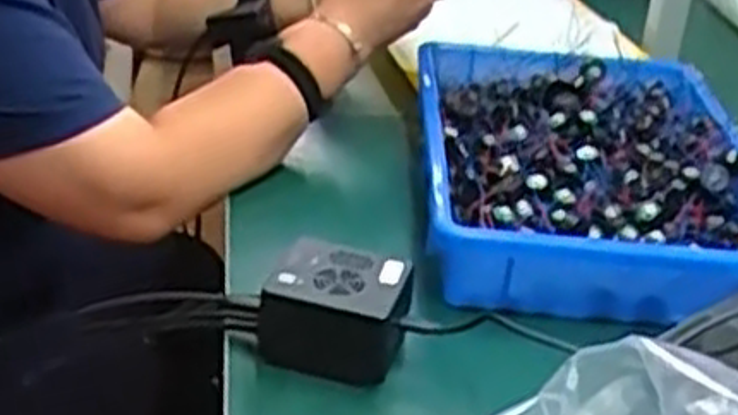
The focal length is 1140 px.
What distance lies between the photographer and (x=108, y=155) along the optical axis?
86.2 cm

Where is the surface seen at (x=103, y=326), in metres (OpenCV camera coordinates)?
(-0.180, 0.081, 0.764)

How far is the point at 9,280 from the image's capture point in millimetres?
976

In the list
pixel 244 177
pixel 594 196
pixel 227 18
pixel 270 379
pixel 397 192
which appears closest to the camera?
pixel 270 379

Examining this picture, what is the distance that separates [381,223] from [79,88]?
0.988 ft

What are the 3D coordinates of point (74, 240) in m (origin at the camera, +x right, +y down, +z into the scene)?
(-0.246, 0.028, 0.938)

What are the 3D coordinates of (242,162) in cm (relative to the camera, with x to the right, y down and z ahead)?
(-10.3, -3.7, 92.0)

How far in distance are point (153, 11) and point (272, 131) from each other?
0.479m

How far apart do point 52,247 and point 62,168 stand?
97mm

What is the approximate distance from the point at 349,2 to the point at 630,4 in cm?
78.6

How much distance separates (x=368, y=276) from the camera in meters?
0.690

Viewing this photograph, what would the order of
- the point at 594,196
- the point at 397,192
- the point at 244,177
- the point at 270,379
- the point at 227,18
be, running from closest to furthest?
the point at 270,379
the point at 594,196
the point at 244,177
the point at 397,192
the point at 227,18

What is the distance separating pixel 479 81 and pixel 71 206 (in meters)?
0.368

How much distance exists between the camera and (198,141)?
0.899 meters

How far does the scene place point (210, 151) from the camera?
0.903 metres

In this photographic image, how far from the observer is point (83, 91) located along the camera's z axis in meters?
0.866

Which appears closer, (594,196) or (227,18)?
(594,196)

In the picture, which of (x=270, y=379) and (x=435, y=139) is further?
(x=435, y=139)

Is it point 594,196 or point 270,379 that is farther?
point 594,196

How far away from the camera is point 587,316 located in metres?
0.757

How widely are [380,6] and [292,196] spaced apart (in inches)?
7.09

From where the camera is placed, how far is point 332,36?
37.81 inches

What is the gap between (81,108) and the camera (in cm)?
86.9
